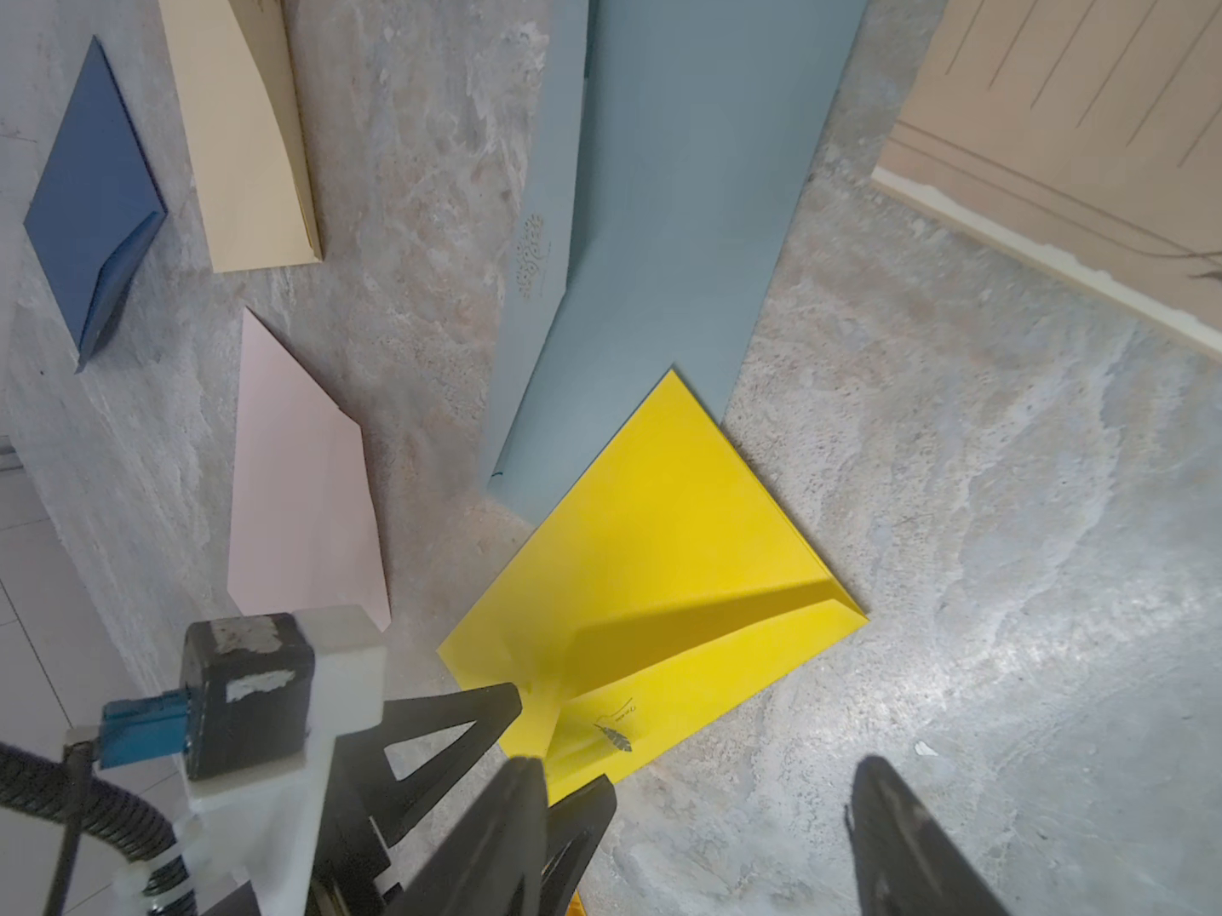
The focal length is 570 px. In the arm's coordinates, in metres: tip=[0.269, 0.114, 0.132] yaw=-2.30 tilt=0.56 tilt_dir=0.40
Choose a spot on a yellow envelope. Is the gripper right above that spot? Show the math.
Yellow envelope: pixel (662, 601)
Spot straight below the gripper: (866, 535)
Error right in the image ≈ -0.081 m
Error up in the image ≈ -0.043 m
Image right, in the arm's axes = (cos(yaw), sin(yaw)) = (cos(-2.30), sin(-2.30)) = (-0.666, -0.746)
Image up, in the arm's axes = (-sin(yaw), cos(yaw)) = (0.746, -0.666)
Move = error right × image right + error up × image up = -0.081 × (-0.666, -0.746) + (-0.043) × (0.746, -0.666) = (0.022, 0.089) m
New position = tip + move = (0.269, 0.114) + (0.022, 0.089) = (0.291, 0.203) m
Distance to move = √(0.022² + 0.089²) = 0.092 m
Lined up (within 0.02 m)? 0.092 ≥ 0.02, so no
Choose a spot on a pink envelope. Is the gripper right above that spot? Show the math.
Pink envelope: pixel (305, 552)
Spot straight below the gripper: (866, 535)
Error right in the image ≈ -0.352 m
Error up in the image ≈ -0.074 m
Image right, in the arm's axes = (cos(yaw), sin(yaw)) = (cos(-2.30), sin(-2.30)) = (-0.666, -0.746)
Image up, in the arm's axes = (-sin(yaw), cos(yaw)) = (0.746, -0.666)
Move = error right × image right + error up × image up = -0.352 × (-0.666, -0.746) + (-0.074) × (0.746, -0.666) = (0.179, 0.312) m
New position = tip + move = (0.269, 0.114) + (0.179, 0.312) = (0.448, 0.426) m
Distance to move = √(0.179² + 0.312²) = 0.360 m
Lined up (within 0.02 m)? 0.360 ≥ 0.02, so no
